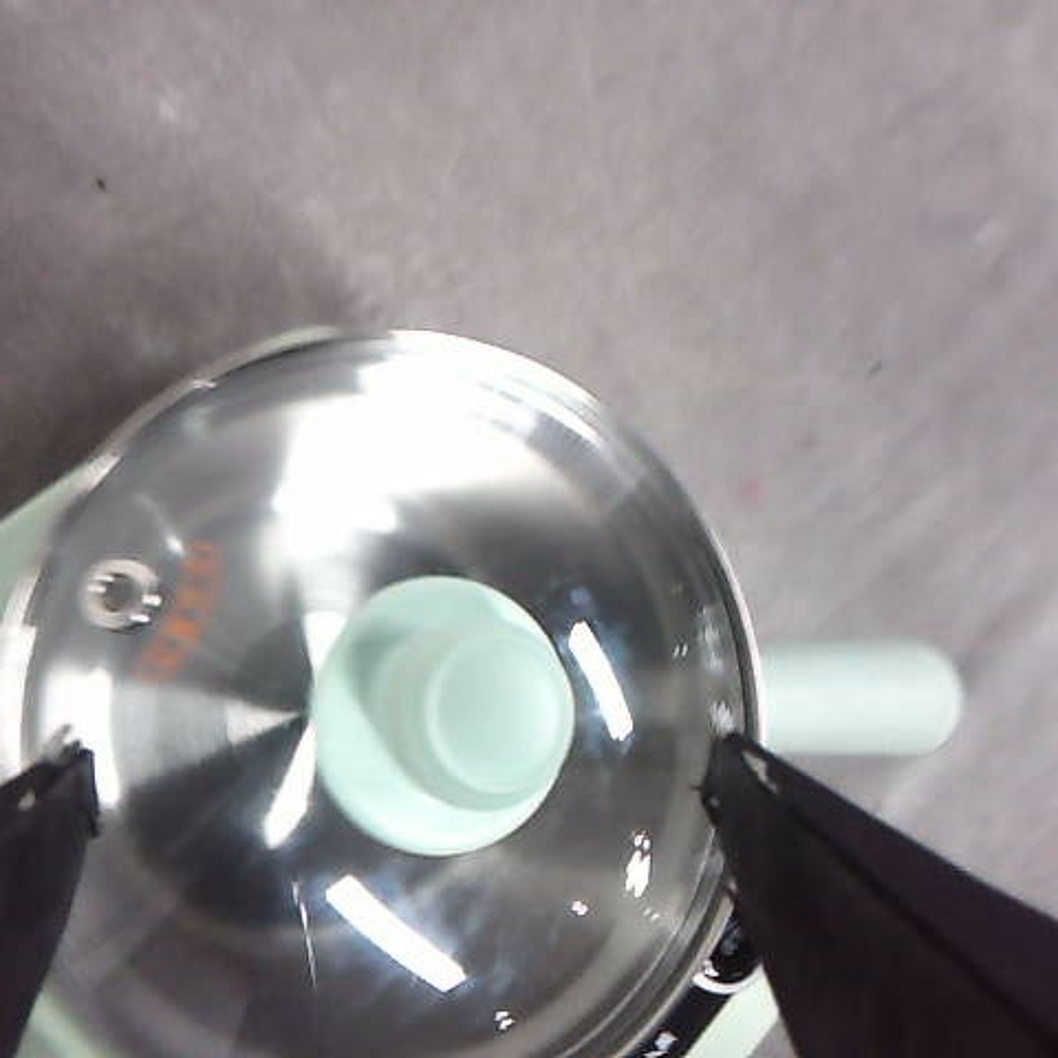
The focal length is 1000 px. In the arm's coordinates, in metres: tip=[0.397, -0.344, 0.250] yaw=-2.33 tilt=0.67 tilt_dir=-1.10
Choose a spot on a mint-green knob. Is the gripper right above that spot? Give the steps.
Mint-green knob: at (444, 713)
Going straight down, the gripper lands at: (334, 781)
Offset right in the picture ~ 0.012 m
Offset up in the picture ~ 0.010 m
Picture right, in the arm's axes = (cos(yaw), sin(yaw)) = (cos(-2.33), sin(-2.33)) = (-0.688, -0.725)
Picture up, in the arm's axes = (-sin(yaw), cos(yaw)) = (0.725, -0.688)
Move = offset right * picture right + offset up * picture up = 0.012 * (-0.688, -0.725) + 0.010 * (0.725, -0.688) = (-0.001, -0.016) m
Target = tip + move = (0.397, -0.344) + (-0.001, -0.016) = (0.396, -0.360) m
Length of the move = sqrt((-0.001)**2 + (-0.016)**2) = 0.016 m
Lined up (within 0.02 m)? 0.016 < 0.02, so yes
